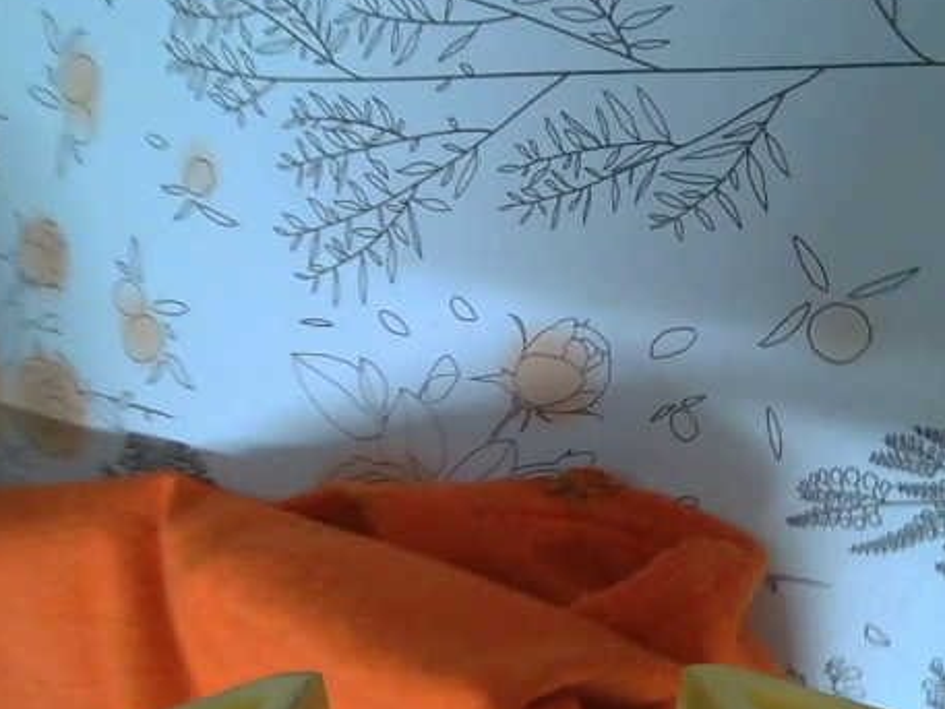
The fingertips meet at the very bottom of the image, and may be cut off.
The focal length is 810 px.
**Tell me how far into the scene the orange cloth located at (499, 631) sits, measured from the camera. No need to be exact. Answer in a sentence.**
The photo places the orange cloth at a depth of 12 cm.

